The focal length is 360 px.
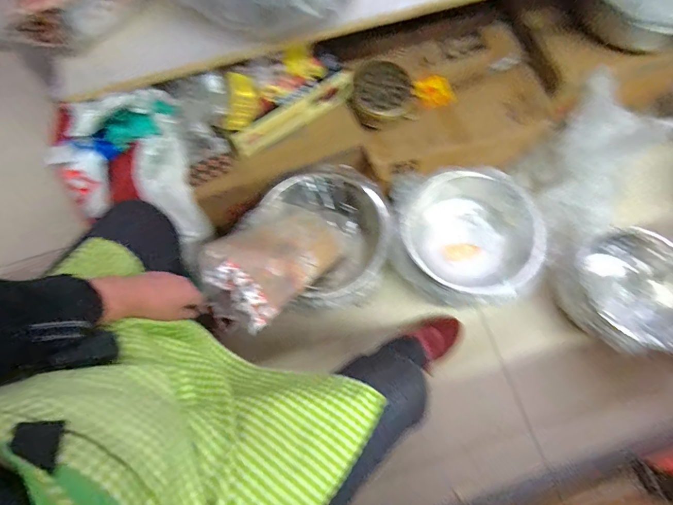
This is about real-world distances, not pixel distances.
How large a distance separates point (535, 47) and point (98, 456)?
1.214 m

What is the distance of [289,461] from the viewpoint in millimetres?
396

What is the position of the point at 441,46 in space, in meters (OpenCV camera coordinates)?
(0.292, -0.573, 1.006)

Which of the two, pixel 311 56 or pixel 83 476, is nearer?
pixel 83 476

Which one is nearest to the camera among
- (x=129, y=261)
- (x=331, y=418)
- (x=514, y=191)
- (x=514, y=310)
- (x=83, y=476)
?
(x=83, y=476)

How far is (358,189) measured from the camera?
83.8cm

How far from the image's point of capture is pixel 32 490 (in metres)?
0.193

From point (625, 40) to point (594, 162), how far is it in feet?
1.079

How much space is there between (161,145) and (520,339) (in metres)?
0.949

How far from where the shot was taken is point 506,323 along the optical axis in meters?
0.961

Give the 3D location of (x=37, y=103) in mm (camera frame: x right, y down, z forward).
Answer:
(-897, -448, 1087)

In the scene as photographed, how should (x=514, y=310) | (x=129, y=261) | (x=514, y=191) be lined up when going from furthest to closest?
1. (x=514, y=310)
2. (x=514, y=191)
3. (x=129, y=261)

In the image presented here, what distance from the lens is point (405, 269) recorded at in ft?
2.821

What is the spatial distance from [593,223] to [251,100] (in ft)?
2.803

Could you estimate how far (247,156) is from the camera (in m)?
0.801

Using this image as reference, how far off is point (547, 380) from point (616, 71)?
32.06 inches

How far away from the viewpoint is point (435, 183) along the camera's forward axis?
87.2 cm

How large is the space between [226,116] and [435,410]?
2.678ft

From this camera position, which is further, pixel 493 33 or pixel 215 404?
pixel 493 33

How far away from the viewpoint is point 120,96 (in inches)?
24.04

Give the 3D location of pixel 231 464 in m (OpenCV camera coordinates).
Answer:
(-0.109, 0.220, 0.376)

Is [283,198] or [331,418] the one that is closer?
[331,418]

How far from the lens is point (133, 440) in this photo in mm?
314
